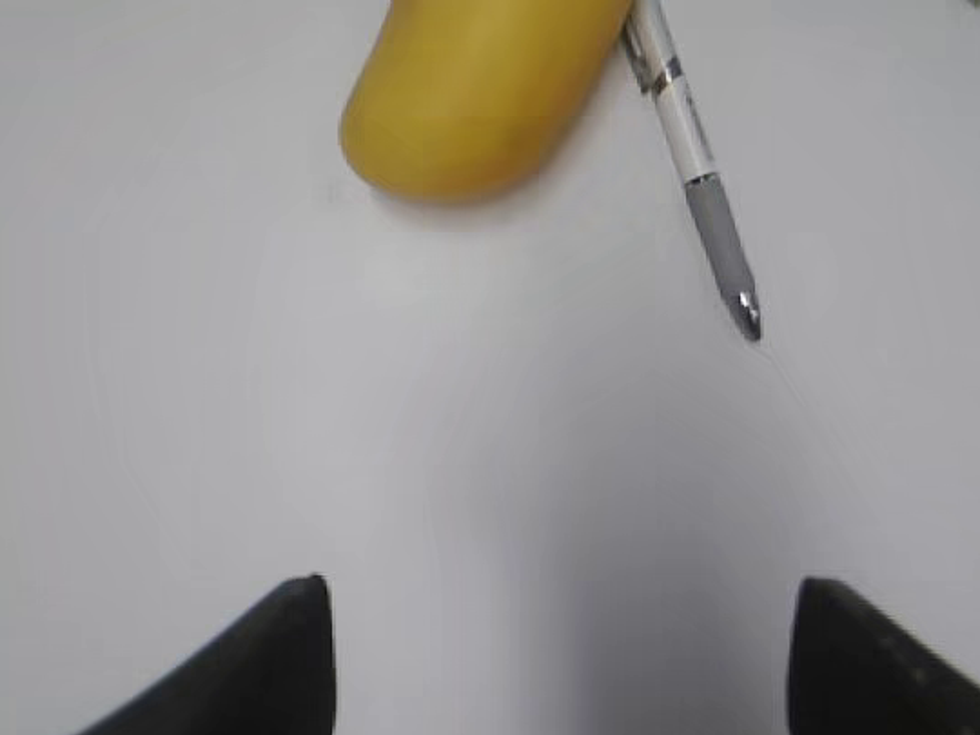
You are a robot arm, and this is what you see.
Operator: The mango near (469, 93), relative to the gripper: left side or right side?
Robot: left
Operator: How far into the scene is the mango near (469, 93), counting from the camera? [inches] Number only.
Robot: 9.7
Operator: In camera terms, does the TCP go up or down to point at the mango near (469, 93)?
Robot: up
